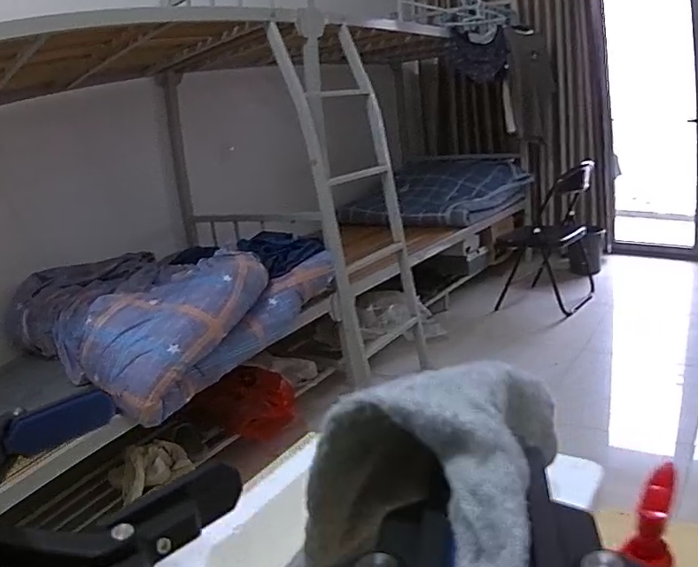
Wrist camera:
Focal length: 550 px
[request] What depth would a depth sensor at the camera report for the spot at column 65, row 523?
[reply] 1.40m.
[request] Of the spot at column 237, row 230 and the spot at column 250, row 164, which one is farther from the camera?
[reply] The spot at column 250, row 164.
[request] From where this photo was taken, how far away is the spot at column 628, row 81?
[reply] 2.94m.
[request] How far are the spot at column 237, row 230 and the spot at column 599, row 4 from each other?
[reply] 2.55m.
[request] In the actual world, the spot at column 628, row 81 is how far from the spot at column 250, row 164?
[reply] 2.33m.
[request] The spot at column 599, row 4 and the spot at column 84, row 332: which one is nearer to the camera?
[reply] The spot at column 84, row 332.
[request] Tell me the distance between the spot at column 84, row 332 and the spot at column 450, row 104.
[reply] 3.01m.
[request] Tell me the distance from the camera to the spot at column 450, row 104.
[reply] 3.62m.
